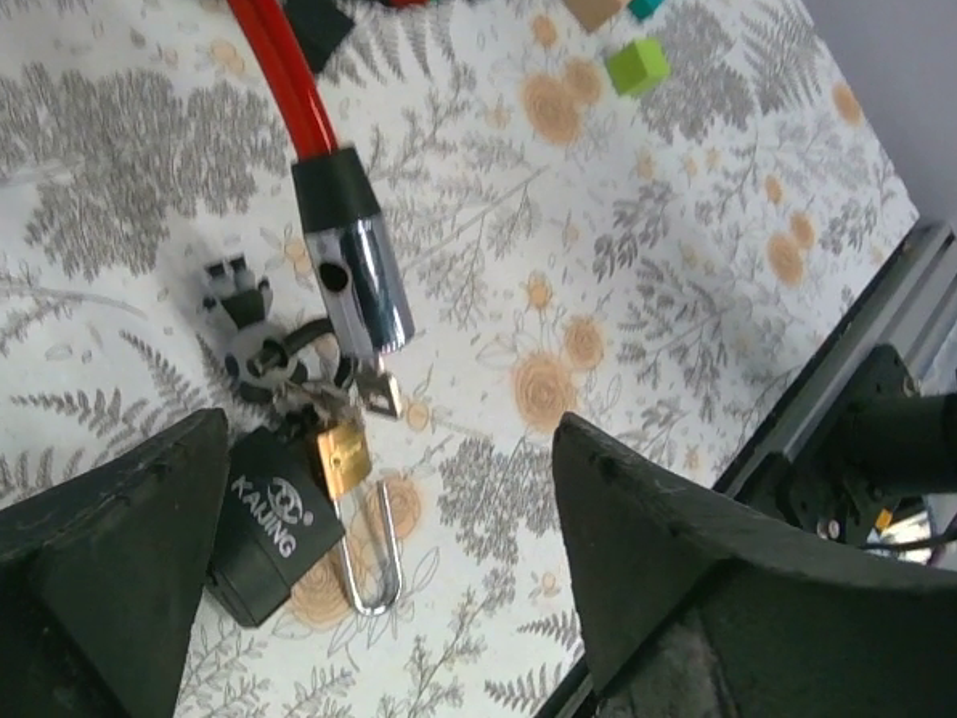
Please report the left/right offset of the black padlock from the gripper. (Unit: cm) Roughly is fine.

left by 4 centimetres

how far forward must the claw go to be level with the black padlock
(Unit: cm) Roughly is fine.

~2 centimetres

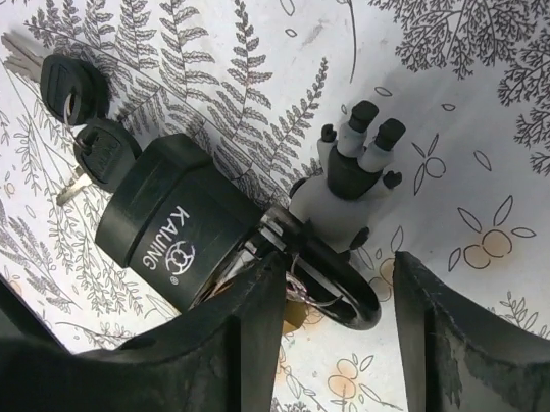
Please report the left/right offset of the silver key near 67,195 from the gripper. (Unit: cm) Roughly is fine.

left by 13 centimetres

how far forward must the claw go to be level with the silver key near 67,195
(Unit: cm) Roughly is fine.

~6 centimetres

